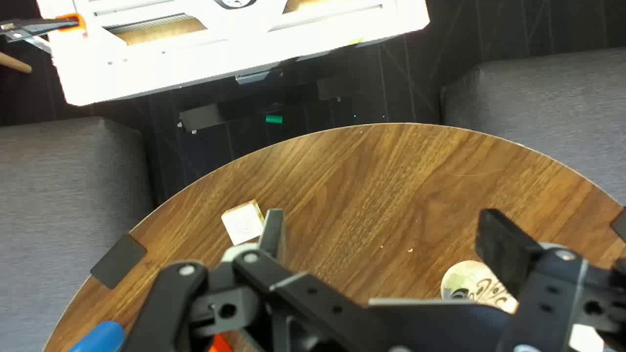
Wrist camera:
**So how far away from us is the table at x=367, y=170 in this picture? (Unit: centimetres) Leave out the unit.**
35.9

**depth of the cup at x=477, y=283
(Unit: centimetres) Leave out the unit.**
32.9

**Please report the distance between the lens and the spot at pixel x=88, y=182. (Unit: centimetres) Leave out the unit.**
94.8

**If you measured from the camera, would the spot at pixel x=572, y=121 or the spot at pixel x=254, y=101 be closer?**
spot at pixel x=572, y=121

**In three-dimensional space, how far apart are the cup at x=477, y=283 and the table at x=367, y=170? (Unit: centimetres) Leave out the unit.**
14.5

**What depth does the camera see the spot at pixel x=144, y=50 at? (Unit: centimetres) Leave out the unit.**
56.0

